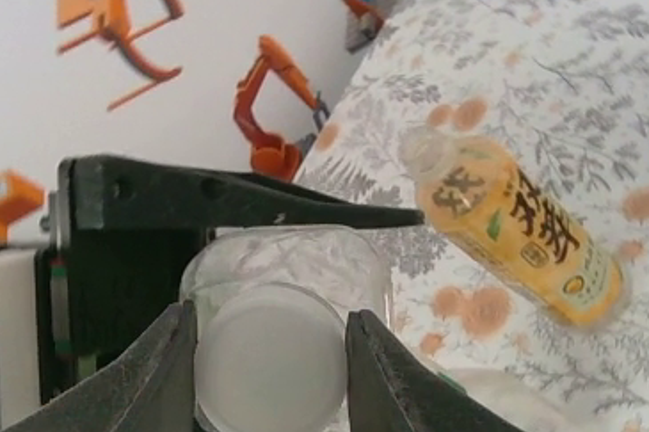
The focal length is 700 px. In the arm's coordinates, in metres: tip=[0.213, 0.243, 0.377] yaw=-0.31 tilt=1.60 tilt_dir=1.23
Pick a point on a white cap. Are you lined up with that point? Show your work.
White cap: pixel (264, 395)
Spot straight below the gripper: (272, 320)
Error right in the picture: about -0.004 m
Error up in the picture: about -0.016 m
Picture right, in the arm's axes = (cos(yaw), sin(yaw)) = (cos(-0.31), sin(-0.31)) = (0.952, -0.305)
Picture up, in the arm's axes = (-sin(yaw), cos(yaw)) = (0.305, 0.952)
Move = error right * picture right + error up * picture up = -0.004 * (0.952, -0.305) + (-0.016) * (0.305, 0.952) = (-0.009, -0.014) m
New position = tip + move = (0.213, 0.243) + (-0.009, -0.014) = (0.204, 0.229) m
Distance to move = sqrt((-0.009)^2 + (-0.014)^2) = 0.017 m
Lined up (within 0.02 m)? 0.017 < 0.02, so yes
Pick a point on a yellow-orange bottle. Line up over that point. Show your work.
Yellow-orange bottle: pixel (518, 232)
Spot straight below the gripper: (272, 320)
Error right in the picture: about -0.028 m, after correcting for the viewing angle (in raw pixels, the point is right of the landing spot)
Error up in the picture: about 0.189 m
Picture right, in the arm's axes = (cos(yaw), sin(yaw)) = (cos(-0.31), sin(-0.31)) = (0.952, -0.305)
Picture up, in the arm's axes = (-sin(yaw), cos(yaw)) = (0.305, 0.952)
Move = error right * picture right + error up * picture up = -0.028 * (0.952, -0.305) + 0.189 * (0.305, 0.952) = (0.031, 0.188) m
New position = tip + move = (0.213, 0.243) + (0.031, 0.188) = (0.244, 0.431) m
Distance to move = sqrt(0.031^2 + 0.188^2) = 0.191 m
Lined up already (within 0.02 m)? 0.191 >= 0.02, so no
